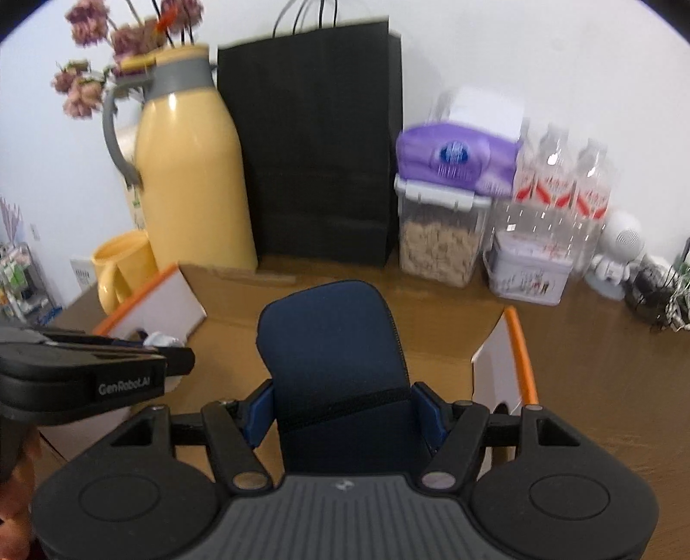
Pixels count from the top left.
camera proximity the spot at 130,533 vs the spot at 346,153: the spot at 130,533
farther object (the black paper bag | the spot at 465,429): the black paper bag
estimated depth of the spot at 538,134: 34.4 centimetres
